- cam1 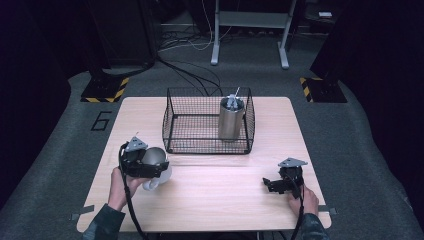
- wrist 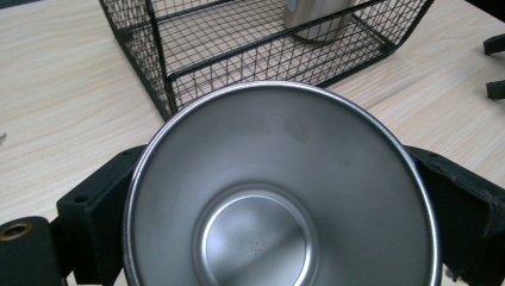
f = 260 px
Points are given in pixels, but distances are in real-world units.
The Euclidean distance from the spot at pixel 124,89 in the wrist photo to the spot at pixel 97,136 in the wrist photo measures 6.4 cm.
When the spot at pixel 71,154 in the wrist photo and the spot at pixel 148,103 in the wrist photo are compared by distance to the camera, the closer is the spot at pixel 71,154 in the wrist photo.
